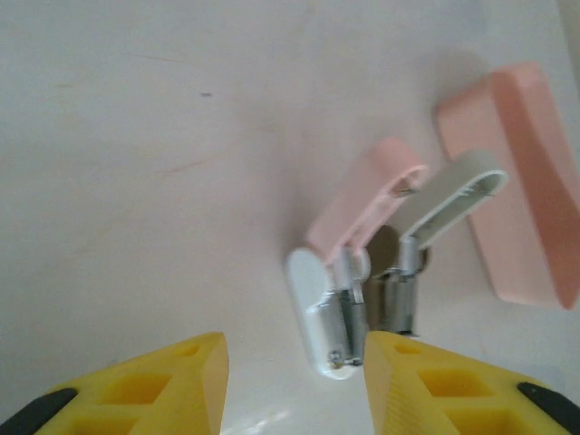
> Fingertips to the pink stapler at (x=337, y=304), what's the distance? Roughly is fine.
0.06 metres
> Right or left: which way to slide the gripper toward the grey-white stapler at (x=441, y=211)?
right
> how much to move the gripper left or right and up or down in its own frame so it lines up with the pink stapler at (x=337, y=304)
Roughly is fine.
right 0.02 metres and down 0.03 metres
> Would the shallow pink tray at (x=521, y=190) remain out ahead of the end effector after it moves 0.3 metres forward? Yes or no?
no
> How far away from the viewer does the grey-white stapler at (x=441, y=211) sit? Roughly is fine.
0.18 metres
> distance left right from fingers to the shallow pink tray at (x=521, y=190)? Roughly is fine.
right 0.15 metres
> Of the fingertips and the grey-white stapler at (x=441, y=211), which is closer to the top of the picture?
the grey-white stapler at (x=441, y=211)
